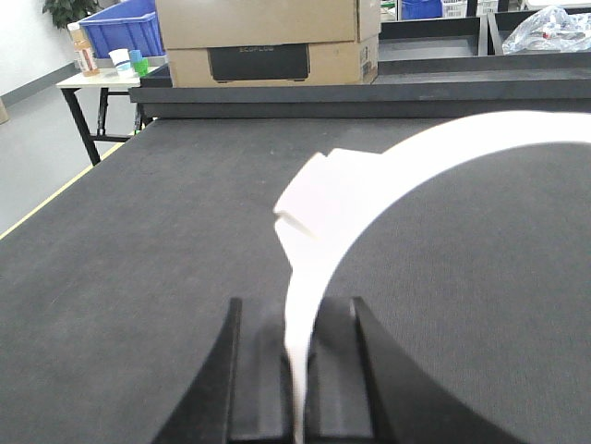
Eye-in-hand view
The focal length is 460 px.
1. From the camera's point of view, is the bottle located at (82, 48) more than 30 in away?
yes
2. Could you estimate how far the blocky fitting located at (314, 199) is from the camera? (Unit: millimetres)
approximately 113 mm
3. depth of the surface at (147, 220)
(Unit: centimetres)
approximately 76.7 cm
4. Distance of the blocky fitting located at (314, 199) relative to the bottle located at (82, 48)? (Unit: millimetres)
approximately 1895 mm
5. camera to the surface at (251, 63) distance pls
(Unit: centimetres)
approximately 103.2 cm
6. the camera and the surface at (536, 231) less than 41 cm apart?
no
